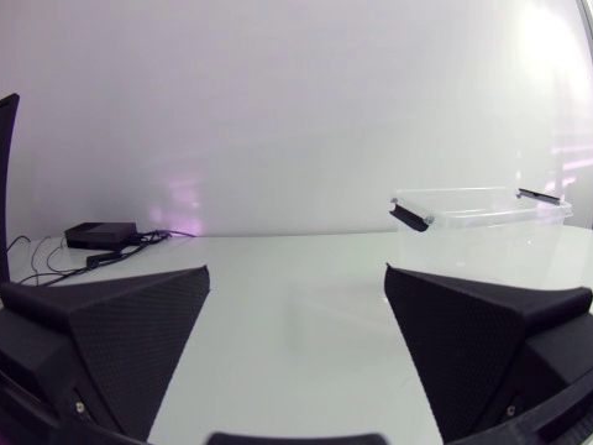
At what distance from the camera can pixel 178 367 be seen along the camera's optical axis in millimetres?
298

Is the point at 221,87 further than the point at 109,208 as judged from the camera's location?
No

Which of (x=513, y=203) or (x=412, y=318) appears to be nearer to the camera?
(x=412, y=318)

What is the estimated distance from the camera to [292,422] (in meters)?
0.228

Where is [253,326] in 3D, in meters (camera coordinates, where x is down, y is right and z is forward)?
(0.156, -0.063, 0.395)

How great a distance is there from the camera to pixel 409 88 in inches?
27.80

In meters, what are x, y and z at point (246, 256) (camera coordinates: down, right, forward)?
(0.082, -0.120, 0.663)

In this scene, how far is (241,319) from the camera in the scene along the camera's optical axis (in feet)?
1.356

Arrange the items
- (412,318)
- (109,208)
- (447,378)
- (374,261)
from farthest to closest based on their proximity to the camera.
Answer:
(109,208), (374,261), (412,318), (447,378)

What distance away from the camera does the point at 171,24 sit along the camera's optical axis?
2.136 ft

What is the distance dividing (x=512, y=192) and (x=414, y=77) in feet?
1.535

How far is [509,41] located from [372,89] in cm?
62.7

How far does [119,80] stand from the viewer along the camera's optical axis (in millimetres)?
700

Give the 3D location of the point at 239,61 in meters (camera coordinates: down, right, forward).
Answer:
(-0.458, -0.166, 0.693)

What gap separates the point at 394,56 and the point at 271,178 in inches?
20.50

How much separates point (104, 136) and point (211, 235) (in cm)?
51.0

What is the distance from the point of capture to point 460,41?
0.650 metres

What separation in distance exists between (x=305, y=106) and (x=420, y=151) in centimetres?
36.3

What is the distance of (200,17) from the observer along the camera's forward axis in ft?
2.130

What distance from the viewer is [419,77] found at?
695mm

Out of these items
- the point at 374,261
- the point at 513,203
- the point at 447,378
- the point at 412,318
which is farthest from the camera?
the point at 374,261

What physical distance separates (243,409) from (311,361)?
10.8cm
